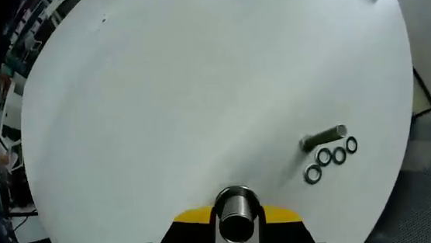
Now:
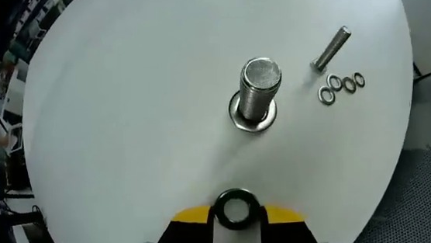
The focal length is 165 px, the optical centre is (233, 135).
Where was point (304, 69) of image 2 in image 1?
[292, 148]
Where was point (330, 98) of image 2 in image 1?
[316, 177]
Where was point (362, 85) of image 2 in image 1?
[353, 150]
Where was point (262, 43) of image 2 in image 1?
[249, 121]
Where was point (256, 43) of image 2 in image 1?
[243, 122]
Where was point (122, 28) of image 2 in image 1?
[106, 86]
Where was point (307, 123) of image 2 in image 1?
[290, 205]
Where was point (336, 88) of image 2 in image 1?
[325, 163]
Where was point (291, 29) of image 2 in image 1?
[282, 95]
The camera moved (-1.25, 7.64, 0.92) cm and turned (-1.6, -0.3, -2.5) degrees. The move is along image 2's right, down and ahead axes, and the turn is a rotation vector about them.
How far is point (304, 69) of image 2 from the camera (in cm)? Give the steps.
Match in image 1: (292, 148)
Lens distortion: too large to triangulate
Depth by eye ≈ 14.3 cm
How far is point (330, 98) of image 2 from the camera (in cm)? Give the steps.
Match in image 1: (316, 177)
Lens distortion: too large to triangulate
Depth by eye ≈ 13.8 cm
